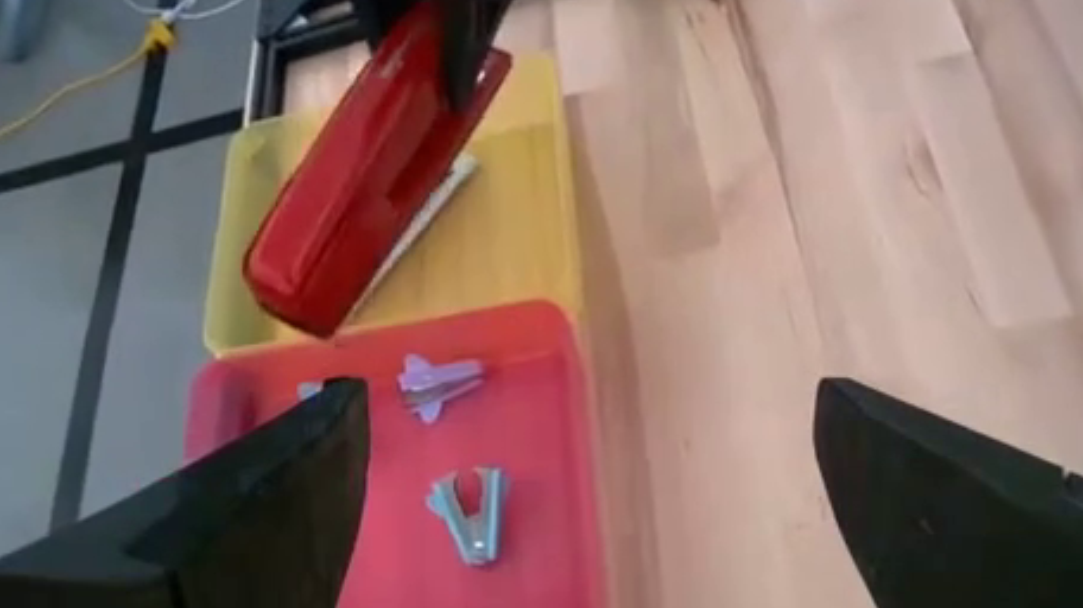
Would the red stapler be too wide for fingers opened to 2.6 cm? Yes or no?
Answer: Yes
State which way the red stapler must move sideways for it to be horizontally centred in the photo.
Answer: Right
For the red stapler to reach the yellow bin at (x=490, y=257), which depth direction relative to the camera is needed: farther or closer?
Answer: Farther
